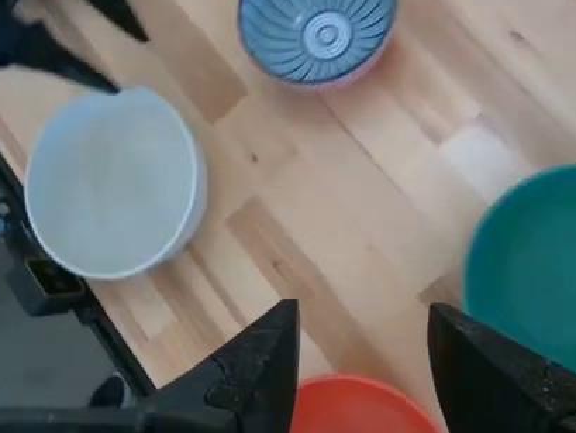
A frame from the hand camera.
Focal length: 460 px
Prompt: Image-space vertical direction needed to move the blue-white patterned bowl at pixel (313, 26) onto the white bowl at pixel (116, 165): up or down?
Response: Down

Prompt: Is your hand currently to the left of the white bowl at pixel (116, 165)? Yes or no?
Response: No

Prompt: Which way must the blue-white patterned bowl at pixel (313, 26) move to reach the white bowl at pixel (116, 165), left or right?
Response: Left

